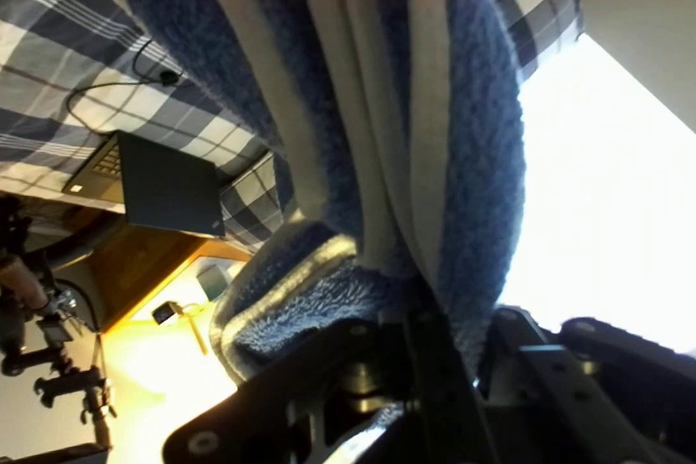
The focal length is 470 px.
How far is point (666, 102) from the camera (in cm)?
149.8
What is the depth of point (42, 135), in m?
0.979
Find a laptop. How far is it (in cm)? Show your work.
Pixel: (167, 183)
Edges: (83, 162), (221, 210)
Span in the image = √((221 - 83)² + (210 - 162)²) = 146 px
Actual span ≈ 36.8 cm
Distance = focal length × actual span / span in the image = 470 × 36.8 / 146 = 118.5 cm
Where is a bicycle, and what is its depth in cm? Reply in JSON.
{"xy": [13, 225], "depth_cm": 122.7}
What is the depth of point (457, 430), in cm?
7.7
